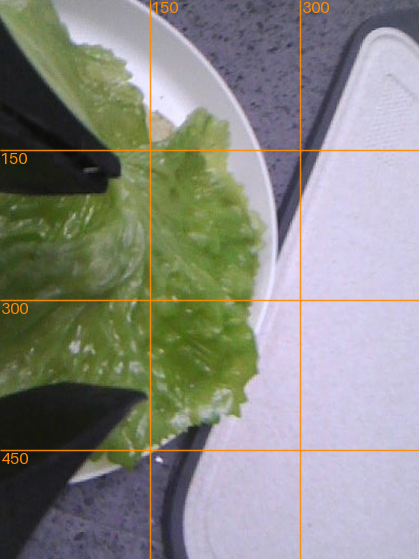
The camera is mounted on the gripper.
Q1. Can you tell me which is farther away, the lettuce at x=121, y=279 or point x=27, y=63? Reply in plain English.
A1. The lettuce at x=121, y=279 is further away.

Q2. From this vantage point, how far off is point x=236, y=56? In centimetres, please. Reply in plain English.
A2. Estimated at 25.6 cm.

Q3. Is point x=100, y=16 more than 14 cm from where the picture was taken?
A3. Yes

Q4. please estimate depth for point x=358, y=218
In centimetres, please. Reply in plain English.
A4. 27.4 cm, roughly.

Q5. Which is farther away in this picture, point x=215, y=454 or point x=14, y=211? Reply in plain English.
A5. I think point x=215, y=454.

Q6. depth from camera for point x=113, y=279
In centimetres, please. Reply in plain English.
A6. About 16.8 cm from the camera.

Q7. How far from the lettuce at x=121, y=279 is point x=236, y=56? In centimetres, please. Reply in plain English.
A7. About 14.4 cm apart.

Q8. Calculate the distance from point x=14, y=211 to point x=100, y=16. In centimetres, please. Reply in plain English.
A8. Around 9.4 cm.

